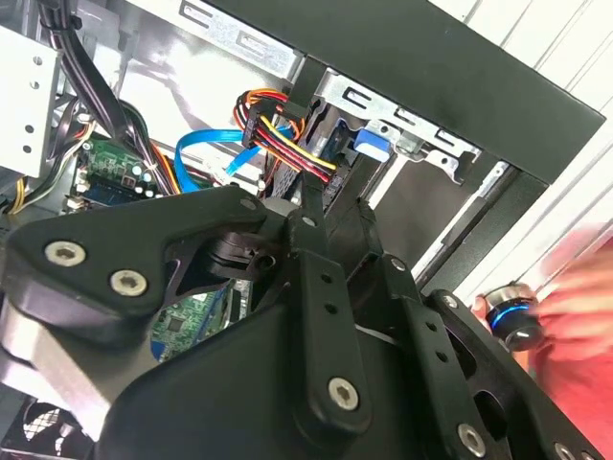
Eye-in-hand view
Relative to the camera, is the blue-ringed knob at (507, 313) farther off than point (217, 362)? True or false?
True
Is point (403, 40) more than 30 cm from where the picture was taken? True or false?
False
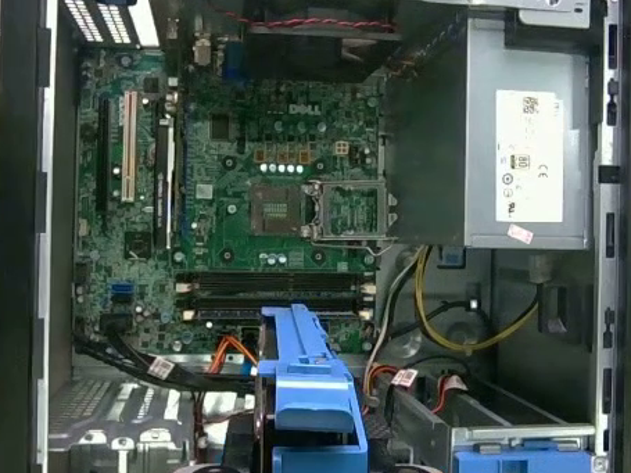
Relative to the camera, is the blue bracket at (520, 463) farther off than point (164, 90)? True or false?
False
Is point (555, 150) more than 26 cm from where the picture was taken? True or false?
True
